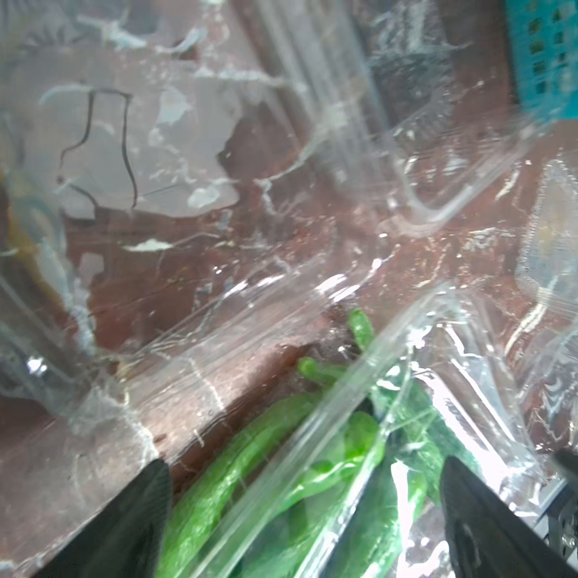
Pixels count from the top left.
If the camera were level and pointing due north, would the pepper at (193, 518) be toward the east or west?
west
If the image were mirrored left to right before planning, on which side, right or left, would the pepper at (193, 518) appear?
right
